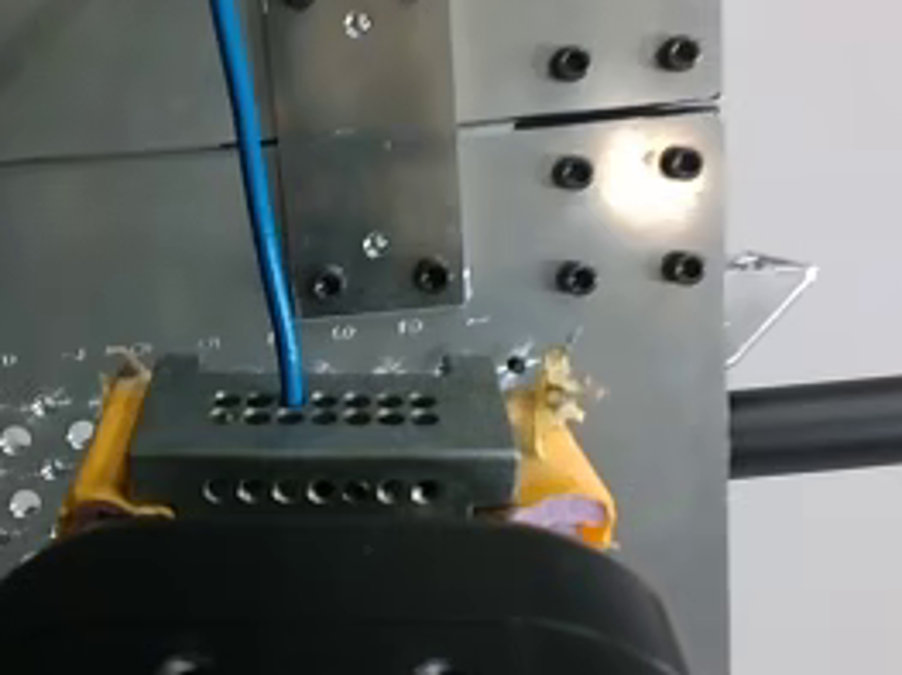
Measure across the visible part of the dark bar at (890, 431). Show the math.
Physical size ≈ 2.9 cm
Opposite edges: (886, 377), (893, 463)
Size in pixels = √((893 − 886)² + (463 − 377)²) = 86 px
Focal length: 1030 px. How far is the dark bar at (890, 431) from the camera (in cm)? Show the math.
Depth = focal length × physical size / size in pixels = 1030 × 2.9 / 86 = 34.7 cm
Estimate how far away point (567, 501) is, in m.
0.11
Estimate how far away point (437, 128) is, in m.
0.31
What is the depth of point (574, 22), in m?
0.30
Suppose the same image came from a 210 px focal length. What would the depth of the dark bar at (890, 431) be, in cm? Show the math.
Depth = focal length × physical size / size in pixels = 210 × 2.9 / 86 = 7.1 cm
